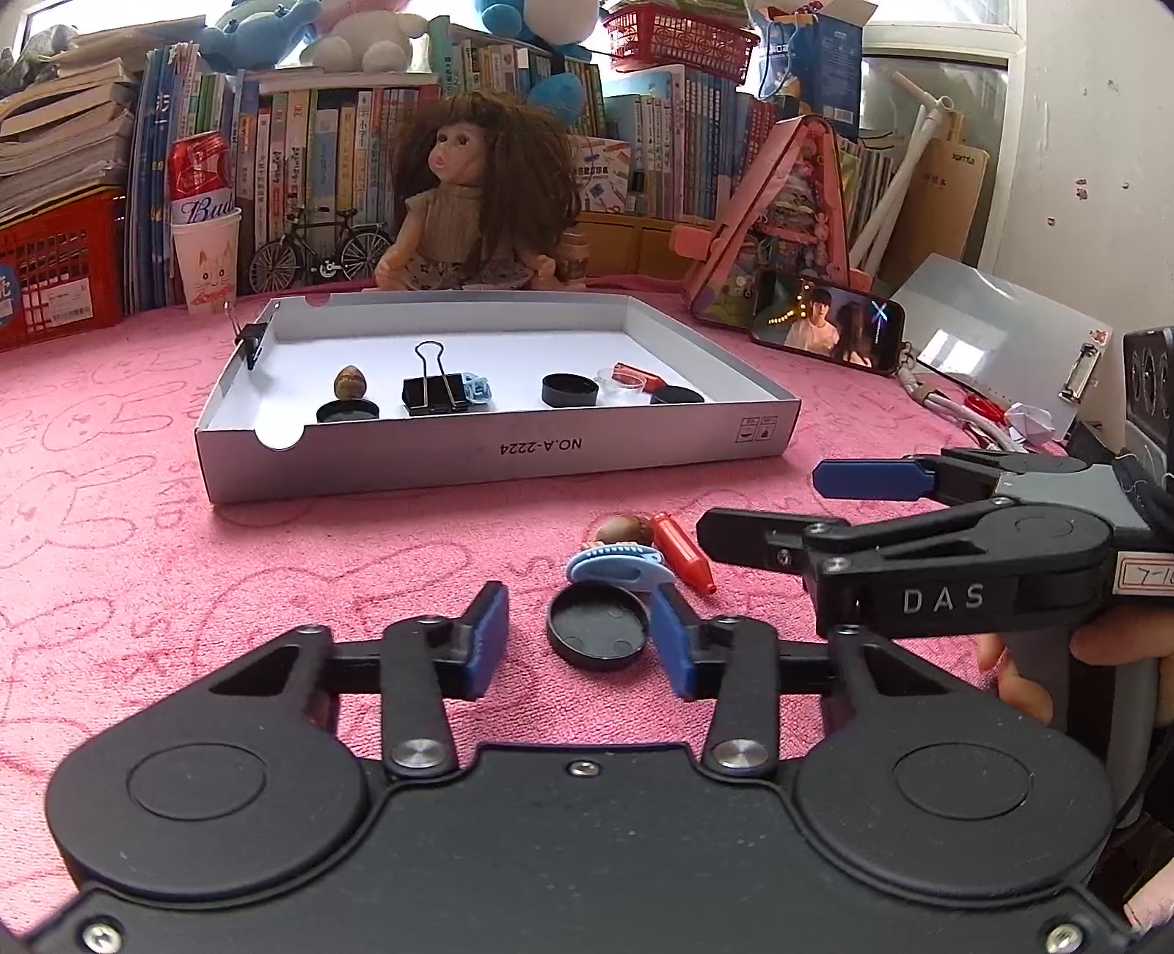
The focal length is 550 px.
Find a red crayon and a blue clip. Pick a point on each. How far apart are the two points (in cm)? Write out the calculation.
Red crayon: pixel (682, 551), depth ≈ 20.2 cm
Blue clip: pixel (616, 569), depth ≈ 17.7 cm
Gap in the image plane ≈ 2.6 cm
Depth gap = 20.2 - 17.7 = 2.5 cm
Distance = √(gap in the image plane² + depth gap²) = √(2.6² + 2.5²) = 3.6 cm
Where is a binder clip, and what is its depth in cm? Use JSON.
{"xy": [434, 388], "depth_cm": 29.1}
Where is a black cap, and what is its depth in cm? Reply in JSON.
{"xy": [599, 635], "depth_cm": 16.6}
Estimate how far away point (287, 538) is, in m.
0.187
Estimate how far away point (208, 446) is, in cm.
17.9
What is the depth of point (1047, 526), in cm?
11.0
